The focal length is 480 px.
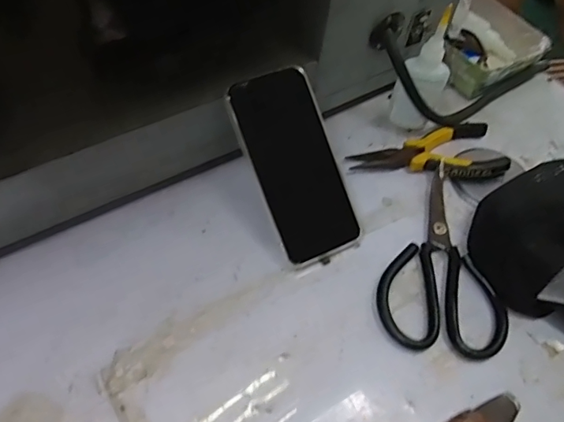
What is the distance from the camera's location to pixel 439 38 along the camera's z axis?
0.451 m

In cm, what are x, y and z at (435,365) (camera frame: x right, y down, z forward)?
(11.9, 12.0, 37.5)

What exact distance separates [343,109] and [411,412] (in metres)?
0.313

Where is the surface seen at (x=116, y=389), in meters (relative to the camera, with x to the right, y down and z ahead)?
(-0.120, 0.129, 0.349)

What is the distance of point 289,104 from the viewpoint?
0.413m

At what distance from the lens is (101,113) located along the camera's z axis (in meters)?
0.400

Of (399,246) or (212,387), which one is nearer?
(212,387)

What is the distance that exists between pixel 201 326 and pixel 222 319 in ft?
0.058

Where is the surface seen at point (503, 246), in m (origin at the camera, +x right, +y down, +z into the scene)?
(0.183, 0.029, 0.399)

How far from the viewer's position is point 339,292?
0.409 meters

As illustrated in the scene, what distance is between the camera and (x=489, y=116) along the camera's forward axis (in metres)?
0.557

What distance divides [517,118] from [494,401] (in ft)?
1.114

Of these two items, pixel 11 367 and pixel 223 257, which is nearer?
pixel 11 367

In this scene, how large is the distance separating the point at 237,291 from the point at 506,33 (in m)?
0.474

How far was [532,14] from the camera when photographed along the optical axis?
6.736 ft

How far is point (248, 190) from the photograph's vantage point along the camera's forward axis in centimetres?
45.1

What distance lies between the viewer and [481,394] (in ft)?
1.202

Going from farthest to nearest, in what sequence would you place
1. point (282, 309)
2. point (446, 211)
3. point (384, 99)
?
point (384, 99) → point (446, 211) → point (282, 309)

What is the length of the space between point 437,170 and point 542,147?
13.9 cm

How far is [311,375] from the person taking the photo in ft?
1.197

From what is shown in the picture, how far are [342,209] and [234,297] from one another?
12.0 centimetres

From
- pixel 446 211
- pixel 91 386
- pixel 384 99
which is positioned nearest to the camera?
pixel 91 386

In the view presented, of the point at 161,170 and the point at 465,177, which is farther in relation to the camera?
the point at 465,177
